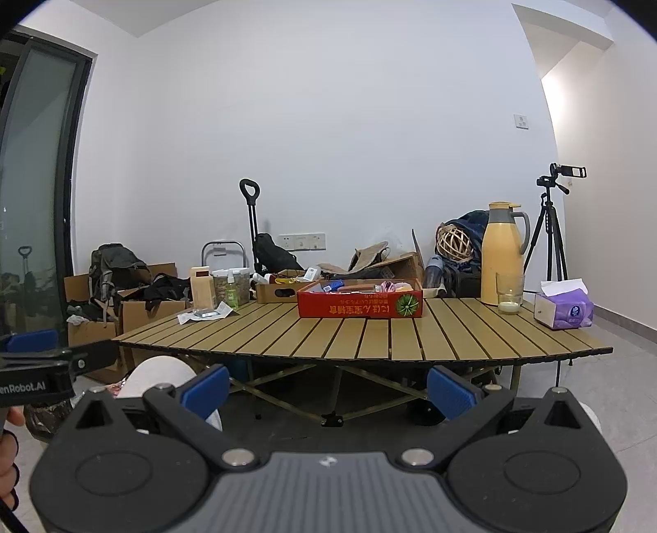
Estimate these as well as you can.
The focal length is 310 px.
From the lens, the point at [259, 305] is about 100.9 cm away.
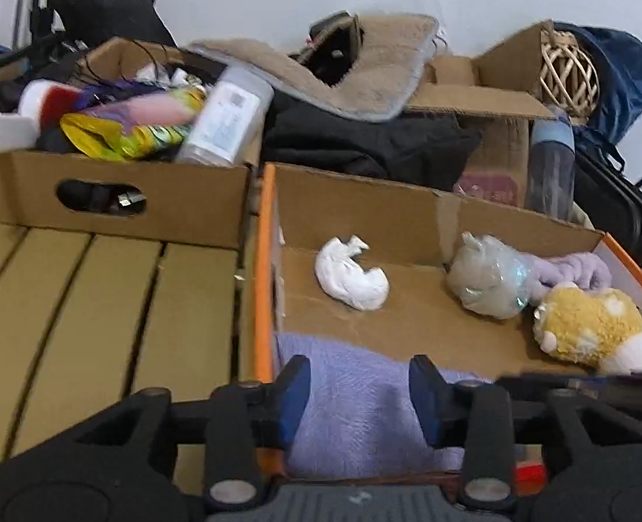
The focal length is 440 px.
From the lens, the point at [447, 240] is about 34.8 cm away.
